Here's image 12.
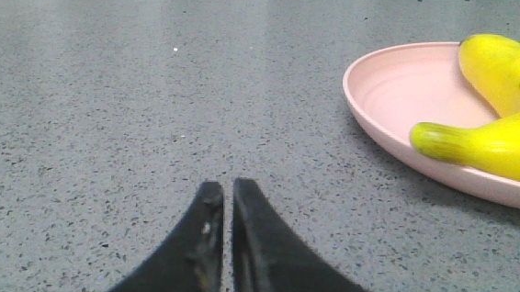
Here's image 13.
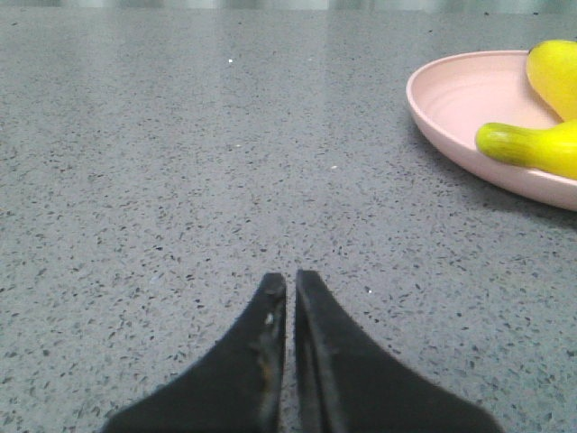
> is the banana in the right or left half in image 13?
Right
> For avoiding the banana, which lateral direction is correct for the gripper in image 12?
Left
